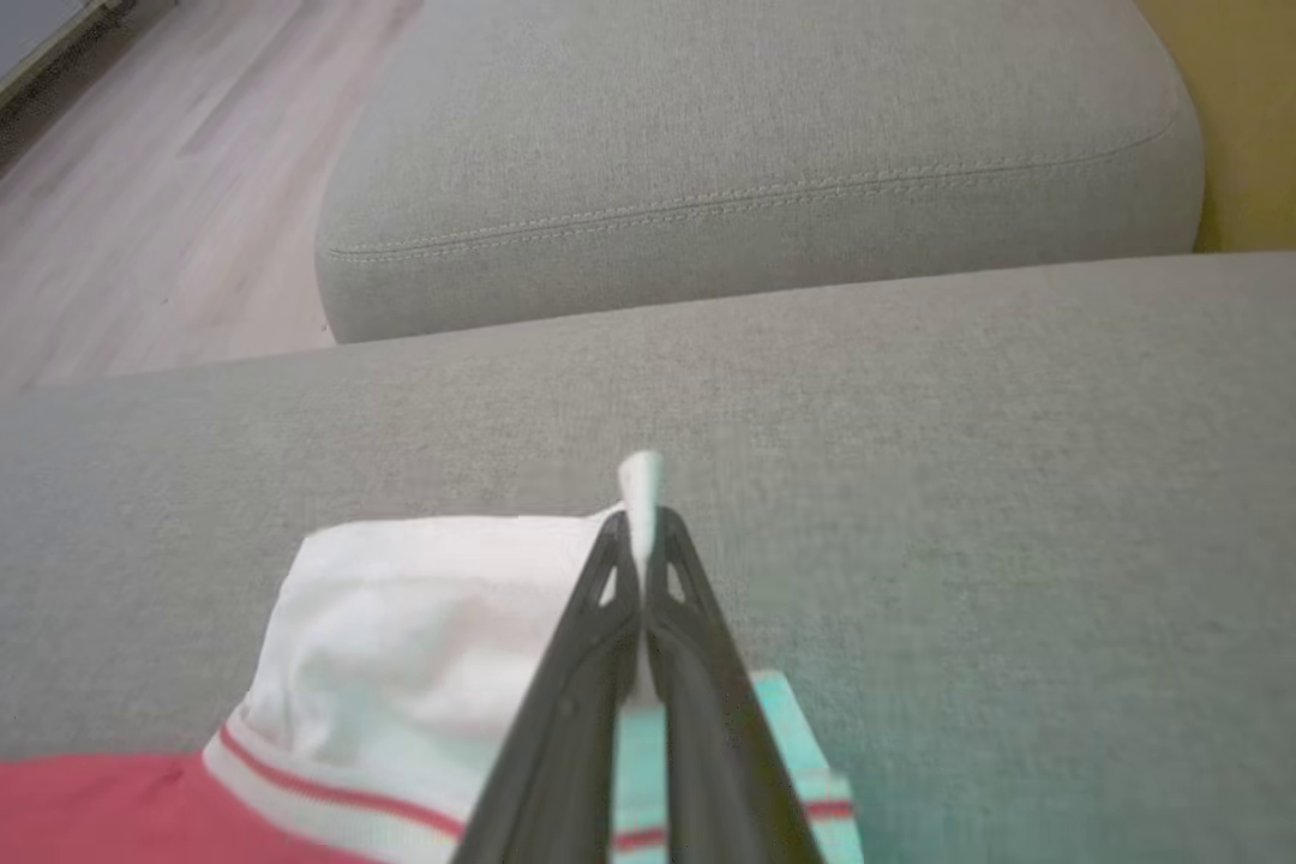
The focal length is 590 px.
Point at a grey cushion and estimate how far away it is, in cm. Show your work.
Position in the image: (619, 154)
Opposite edges: (332, 177), (1180, 85)
Span in pixels = √((1180 - 332)² + (177 - 85)²) = 853 px
Physical span ≈ 50.8 cm
Distance from the camera = focal length · physical span / span in pixels = 590 · 50.8 / 853 = 35.1 cm
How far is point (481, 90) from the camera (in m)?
0.38
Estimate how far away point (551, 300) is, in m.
0.36
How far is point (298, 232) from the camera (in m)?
1.03
